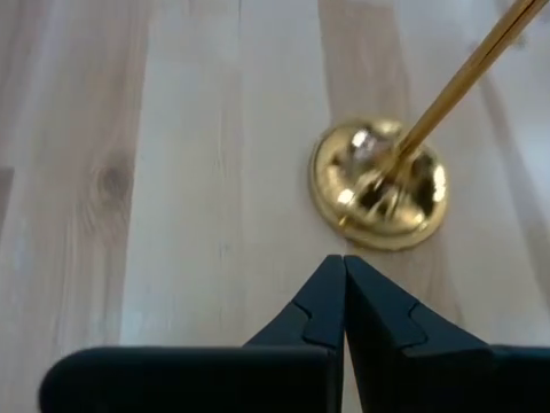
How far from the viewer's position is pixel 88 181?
166 millimetres

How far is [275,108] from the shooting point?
19.1 centimetres

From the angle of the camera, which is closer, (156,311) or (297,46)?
(156,311)

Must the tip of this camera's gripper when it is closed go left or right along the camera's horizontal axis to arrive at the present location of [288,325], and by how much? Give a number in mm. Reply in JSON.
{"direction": "left", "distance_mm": 18}

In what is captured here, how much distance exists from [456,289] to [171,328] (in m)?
0.128

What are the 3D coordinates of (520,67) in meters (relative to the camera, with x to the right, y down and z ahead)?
(0.159, -0.090, 0.225)

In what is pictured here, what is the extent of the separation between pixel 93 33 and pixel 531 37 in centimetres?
26.9

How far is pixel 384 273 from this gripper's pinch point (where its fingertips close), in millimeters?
67

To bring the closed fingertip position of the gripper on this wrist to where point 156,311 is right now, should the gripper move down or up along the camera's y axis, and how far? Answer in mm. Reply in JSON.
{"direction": "down", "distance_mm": 21}

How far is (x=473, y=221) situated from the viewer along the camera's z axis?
0.181m

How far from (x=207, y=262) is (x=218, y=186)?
0.035m

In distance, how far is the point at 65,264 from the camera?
15.3 centimetres

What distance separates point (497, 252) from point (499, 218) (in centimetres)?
1.9

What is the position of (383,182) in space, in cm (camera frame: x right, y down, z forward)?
(5.1, -1.1, 17.0)

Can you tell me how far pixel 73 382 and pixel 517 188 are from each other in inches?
8.63

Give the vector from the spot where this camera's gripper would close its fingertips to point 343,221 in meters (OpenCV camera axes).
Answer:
(0.011, -0.013, 0.062)

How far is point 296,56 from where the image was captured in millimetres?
204

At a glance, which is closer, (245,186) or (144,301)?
(144,301)

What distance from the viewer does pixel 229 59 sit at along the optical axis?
0.651ft

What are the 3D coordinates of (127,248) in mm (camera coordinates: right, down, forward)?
(-60, 17, 158)

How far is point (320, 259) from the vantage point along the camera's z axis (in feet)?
0.542

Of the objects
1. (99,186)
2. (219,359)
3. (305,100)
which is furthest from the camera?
(305,100)

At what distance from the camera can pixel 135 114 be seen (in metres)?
0.180

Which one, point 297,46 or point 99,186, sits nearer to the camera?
point 99,186

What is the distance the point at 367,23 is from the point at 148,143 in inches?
5.78

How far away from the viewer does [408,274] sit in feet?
0.549

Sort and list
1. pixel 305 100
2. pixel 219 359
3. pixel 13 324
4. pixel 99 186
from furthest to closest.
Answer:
pixel 305 100 > pixel 99 186 > pixel 13 324 > pixel 219 359
